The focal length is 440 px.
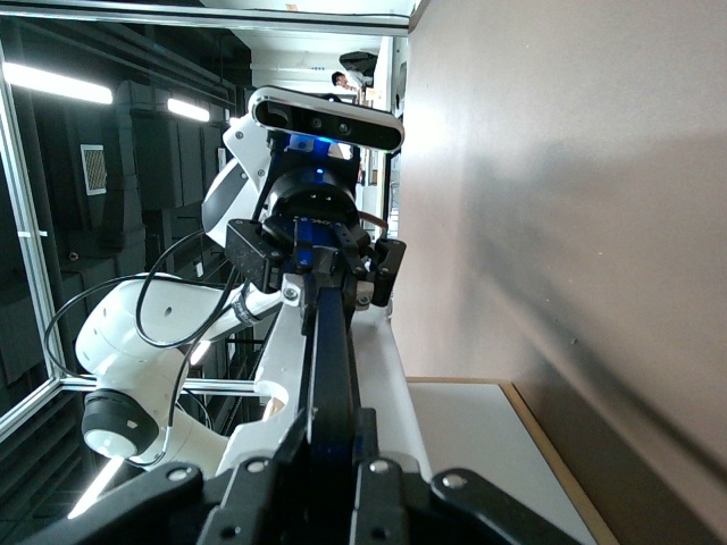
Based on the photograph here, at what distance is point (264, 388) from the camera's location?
227mm

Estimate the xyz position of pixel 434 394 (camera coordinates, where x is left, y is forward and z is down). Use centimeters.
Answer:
(-6.1, 39.5, 10.8)

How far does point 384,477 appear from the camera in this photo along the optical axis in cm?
11.4

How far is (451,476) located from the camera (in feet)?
0.368

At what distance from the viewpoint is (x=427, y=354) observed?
805 millimetres

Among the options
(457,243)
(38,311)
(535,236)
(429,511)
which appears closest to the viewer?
(429,511)

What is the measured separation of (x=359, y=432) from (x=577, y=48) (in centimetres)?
29.3

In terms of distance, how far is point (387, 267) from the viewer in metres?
0.297

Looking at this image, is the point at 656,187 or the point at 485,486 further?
the point at 656,187

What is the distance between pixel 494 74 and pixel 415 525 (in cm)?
47.4

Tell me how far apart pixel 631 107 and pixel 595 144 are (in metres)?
0.035

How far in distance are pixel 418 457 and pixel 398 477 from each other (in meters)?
0.071

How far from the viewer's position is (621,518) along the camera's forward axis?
234 mm

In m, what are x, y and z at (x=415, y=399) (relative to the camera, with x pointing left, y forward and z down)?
(-0.043, 0.388, 0.110)

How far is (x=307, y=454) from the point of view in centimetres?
13.4

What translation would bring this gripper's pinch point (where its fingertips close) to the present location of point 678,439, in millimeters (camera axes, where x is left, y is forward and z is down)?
(-150, 30, 14)

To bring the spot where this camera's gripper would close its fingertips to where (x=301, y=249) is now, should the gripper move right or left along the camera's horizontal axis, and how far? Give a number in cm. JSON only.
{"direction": "left", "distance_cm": 3.0}

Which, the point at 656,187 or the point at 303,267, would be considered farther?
the point at 303,267

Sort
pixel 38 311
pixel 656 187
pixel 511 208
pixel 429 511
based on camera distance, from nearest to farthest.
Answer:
pixel 429 511
pixel 656 187
pixel 511 208
pixel 38 311

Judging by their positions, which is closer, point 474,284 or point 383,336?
point 383,336

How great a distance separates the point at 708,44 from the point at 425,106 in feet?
2.565

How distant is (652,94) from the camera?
0.217m

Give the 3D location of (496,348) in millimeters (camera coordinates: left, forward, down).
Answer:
(-132, 444, 74)

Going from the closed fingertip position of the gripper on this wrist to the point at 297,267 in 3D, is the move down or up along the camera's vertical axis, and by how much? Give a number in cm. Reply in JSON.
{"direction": "up", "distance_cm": 6.4}

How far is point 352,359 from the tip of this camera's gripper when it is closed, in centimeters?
3.6

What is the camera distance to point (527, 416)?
1.159 feet

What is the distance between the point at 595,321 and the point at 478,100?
0.355 meters
